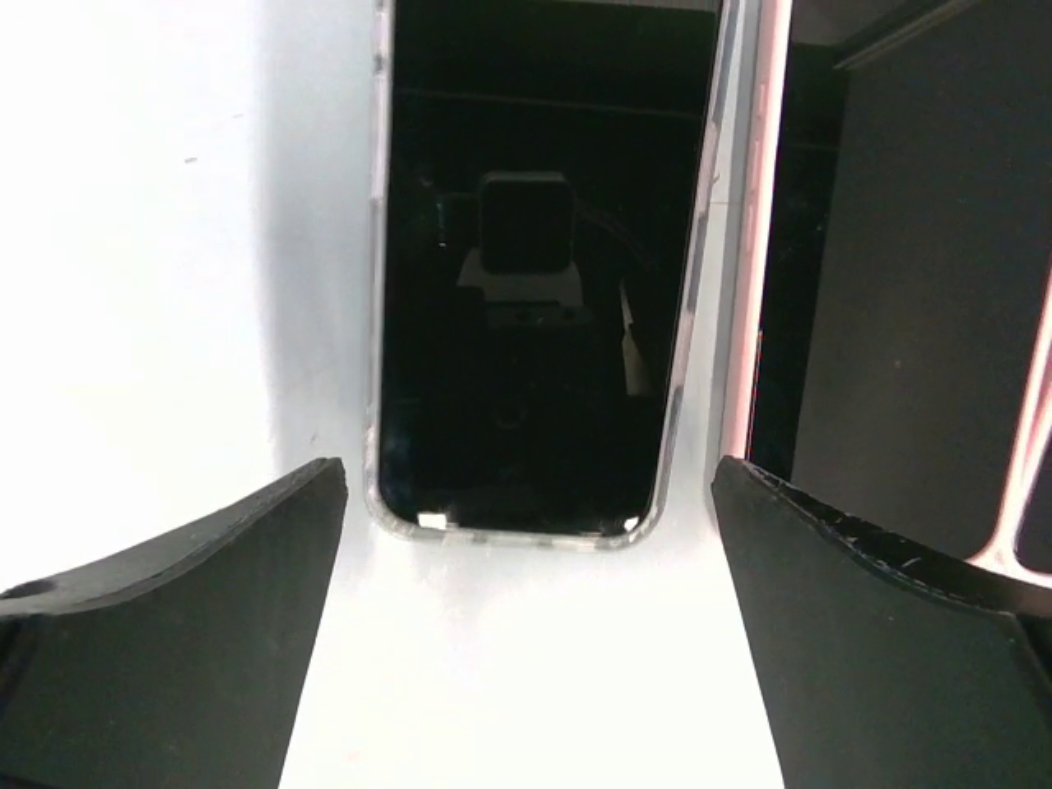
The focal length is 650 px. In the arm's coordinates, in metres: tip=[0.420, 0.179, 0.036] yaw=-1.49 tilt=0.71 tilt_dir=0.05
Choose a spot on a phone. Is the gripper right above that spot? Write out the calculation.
Phone: at (535, 247)
Going straight down, the gripper lands at: (527, 459)
Gap right in the picture ≈ 0.002 m
Gap up in the picture ≈ 0.052 m
Picture right, in the arm's axes = (cos(yaw), sin(yaw)) = (cos(-1.49), sin(-1.49)) = (0.081, -0.997)
Picture up, in the arm's axes = (-sin(yaw), cos(yaw)) = (0.997, 0.081)
Move = gap right · picture right + gap up · picture up = 0.002 · (0.081, -0.997) + 0.052 · (0.997, 0.081) = (0.052, 0.002) m
Goal = tip + move = (0.420, 0.179) + (0.052, 0.002) = (0.472, 0.181) m
Length of the move = √(0.052² + 0.002²) = 0.052 m
Lined up (within 0.02 m)? 0.052 ≥ 0.02, so no
